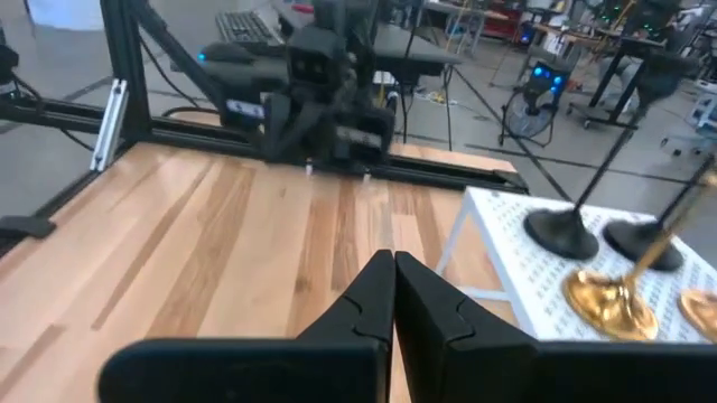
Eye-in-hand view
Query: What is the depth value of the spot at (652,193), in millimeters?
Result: Roughly 2862 millimeters
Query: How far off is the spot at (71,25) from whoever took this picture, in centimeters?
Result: Roughly 314.3 centimeters
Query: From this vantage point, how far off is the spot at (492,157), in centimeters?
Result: Roughly 292.0 centimeters
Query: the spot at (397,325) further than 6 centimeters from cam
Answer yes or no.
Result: Yes
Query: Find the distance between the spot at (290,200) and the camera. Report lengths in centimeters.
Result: Roughly 58.2 centimeters
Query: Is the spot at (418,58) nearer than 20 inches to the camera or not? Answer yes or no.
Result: No
